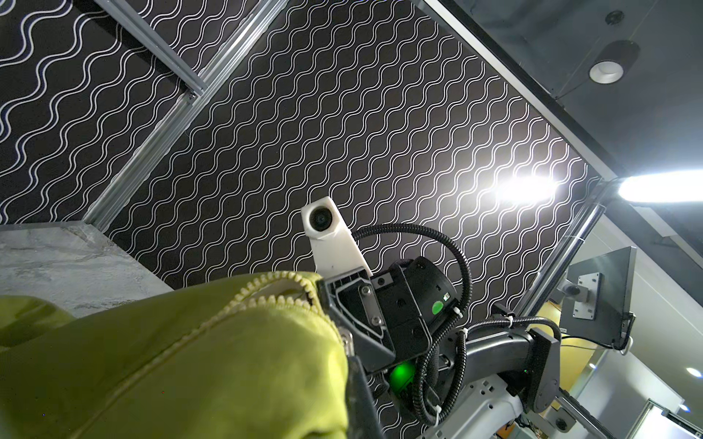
What's the z-distance of the surface at (224, 42) from the camera? A rough figure will do. Reply in plain English.
Somewhere near 565 millimetres.
At what distance from the camera does the surface at (224, 107) appear? A rough figure will do. Reply in plain English.
The camera is 592 millimetres from the surface at (224, 107).
Can you tell how far the surface at (400, 309) is from the camera? A rough figure will do. Reply in plain English.
180 millimetres, roughly.
